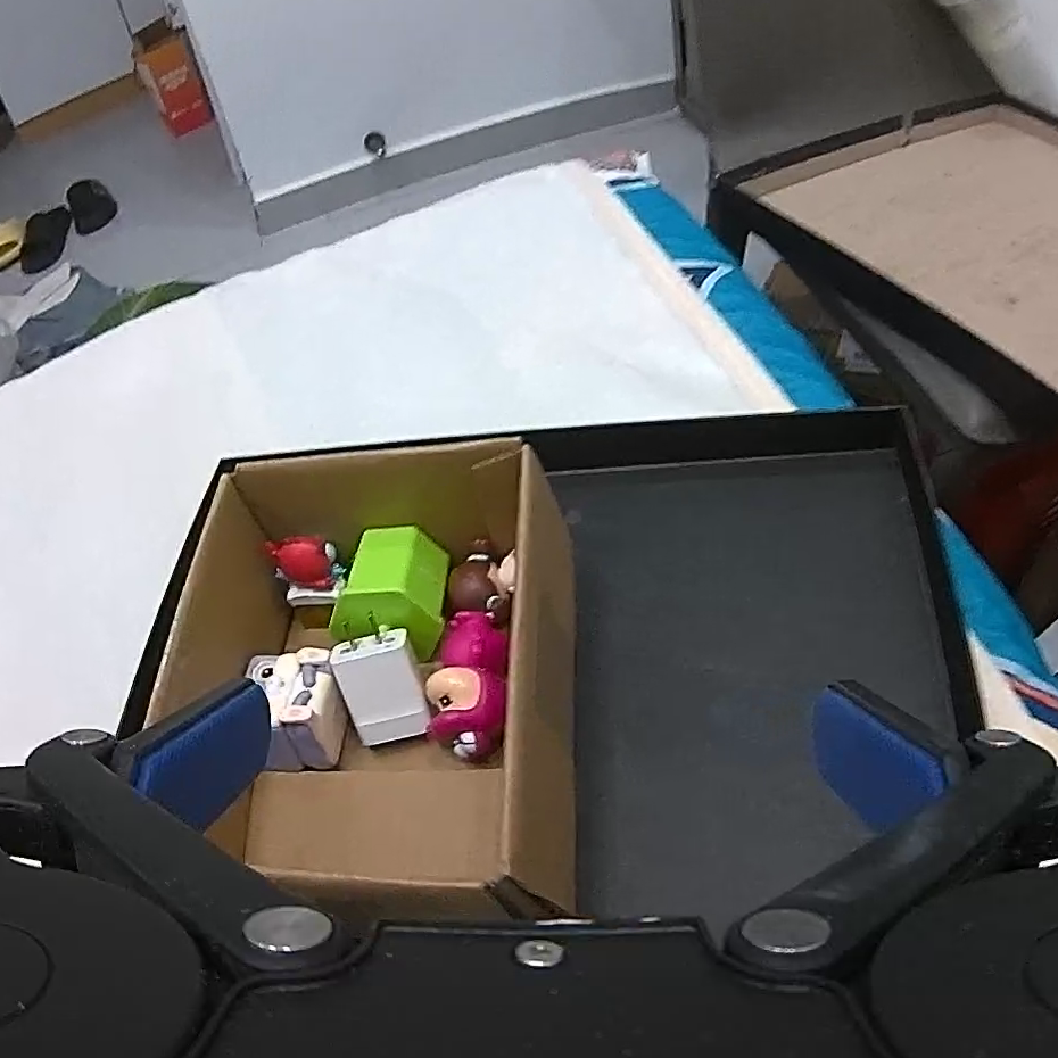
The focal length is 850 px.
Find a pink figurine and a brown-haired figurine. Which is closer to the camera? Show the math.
Pink figurine: at (468, 703), depth: about 36.7 cm
Brown-haired figurine: at (473, 591), depth: about 40.8 cm
Compare the depths: 36.7 < 40.8
Closer to the camera: pink figurine
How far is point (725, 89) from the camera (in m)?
0.734
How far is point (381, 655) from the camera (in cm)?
37.4
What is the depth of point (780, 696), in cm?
38.3
